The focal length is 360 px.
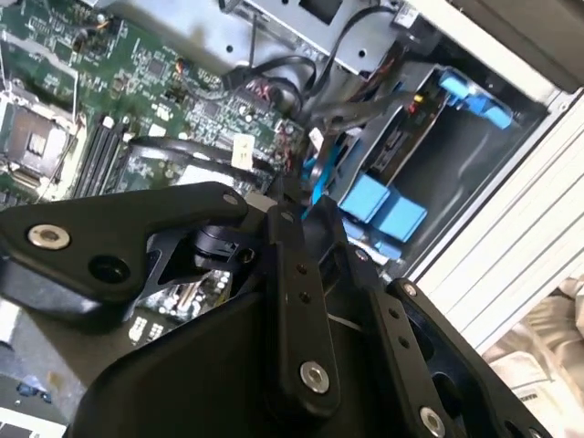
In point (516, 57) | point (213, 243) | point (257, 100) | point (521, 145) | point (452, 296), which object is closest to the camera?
point (213, 243)

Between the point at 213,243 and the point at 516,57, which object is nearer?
the point at 213,243

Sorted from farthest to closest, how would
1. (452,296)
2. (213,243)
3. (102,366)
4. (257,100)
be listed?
(452,296) → (257,100) → (213,243) → (102,366)

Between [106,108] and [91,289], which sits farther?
[106,108]

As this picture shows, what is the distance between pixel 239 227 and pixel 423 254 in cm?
17.1

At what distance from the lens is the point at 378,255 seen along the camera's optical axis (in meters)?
0.248

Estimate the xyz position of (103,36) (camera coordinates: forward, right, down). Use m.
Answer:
(0.306, -0.160, -0.156)

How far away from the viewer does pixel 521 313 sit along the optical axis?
0.477 meters

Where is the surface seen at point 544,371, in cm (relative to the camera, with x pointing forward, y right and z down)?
(63.6, 45.1, 27.4)

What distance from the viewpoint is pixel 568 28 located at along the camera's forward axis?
17.6 cm

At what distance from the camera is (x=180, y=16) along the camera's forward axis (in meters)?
0.312

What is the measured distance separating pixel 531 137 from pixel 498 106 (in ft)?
0.084

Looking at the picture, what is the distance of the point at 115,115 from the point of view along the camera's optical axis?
13.13 inches

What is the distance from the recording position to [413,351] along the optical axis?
8.1cm

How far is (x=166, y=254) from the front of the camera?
93 millimetres

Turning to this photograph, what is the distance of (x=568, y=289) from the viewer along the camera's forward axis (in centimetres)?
73.9

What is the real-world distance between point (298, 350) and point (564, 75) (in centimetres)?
20.9

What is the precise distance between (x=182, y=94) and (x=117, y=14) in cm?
8.3

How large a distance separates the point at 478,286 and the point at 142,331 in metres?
0.412

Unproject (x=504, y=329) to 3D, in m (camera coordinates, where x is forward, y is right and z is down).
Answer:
(0.488, 0.291, 0.153)

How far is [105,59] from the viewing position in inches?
12.37

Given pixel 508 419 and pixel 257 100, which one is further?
pixel 257 100

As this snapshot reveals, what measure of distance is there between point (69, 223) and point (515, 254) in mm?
484
